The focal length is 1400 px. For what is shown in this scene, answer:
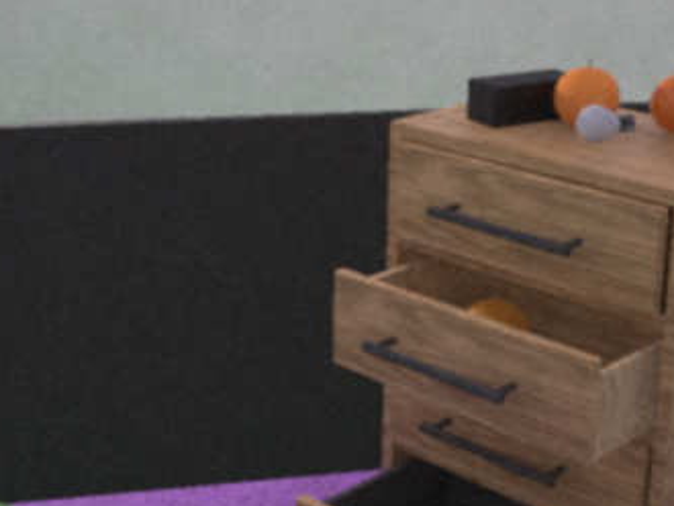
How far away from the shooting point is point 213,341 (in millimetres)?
1950

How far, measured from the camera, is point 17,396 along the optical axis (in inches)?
75.58

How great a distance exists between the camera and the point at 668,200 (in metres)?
1.19

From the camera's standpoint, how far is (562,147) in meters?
1.31

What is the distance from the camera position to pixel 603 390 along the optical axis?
1191 mm

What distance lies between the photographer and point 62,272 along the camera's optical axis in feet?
6.15

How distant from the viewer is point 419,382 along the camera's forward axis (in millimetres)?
1317

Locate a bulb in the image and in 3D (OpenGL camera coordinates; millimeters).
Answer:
(603, 123), at (252, 123, -1311)

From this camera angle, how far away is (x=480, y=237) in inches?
52.60
